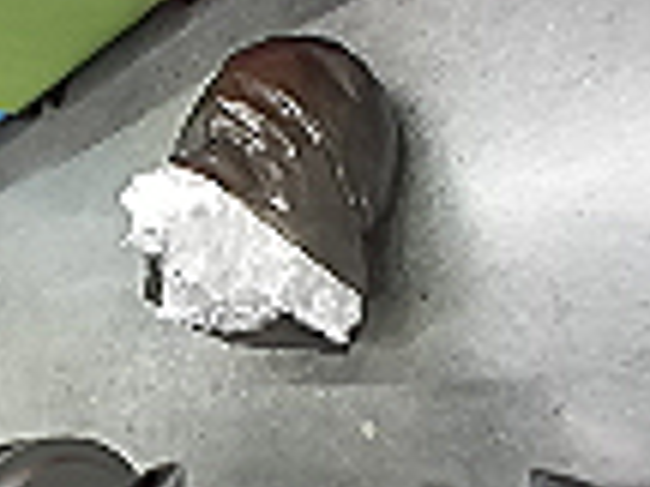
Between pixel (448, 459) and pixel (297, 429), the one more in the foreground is pixel (448, 459).
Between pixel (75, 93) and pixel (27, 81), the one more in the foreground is pixel (27, 81).
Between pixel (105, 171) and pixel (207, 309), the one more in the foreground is pixel (207, 309).
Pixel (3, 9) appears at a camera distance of 0.883 m.
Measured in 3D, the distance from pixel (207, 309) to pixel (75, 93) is 0.920 m.
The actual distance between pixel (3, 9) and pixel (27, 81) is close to 0.230 m.
